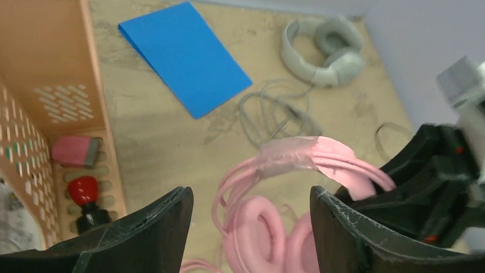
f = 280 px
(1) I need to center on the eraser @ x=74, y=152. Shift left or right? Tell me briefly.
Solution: Left, as far as I can tell.
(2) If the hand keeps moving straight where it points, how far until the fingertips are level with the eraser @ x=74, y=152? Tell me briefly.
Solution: Roughly 0.173 metres.
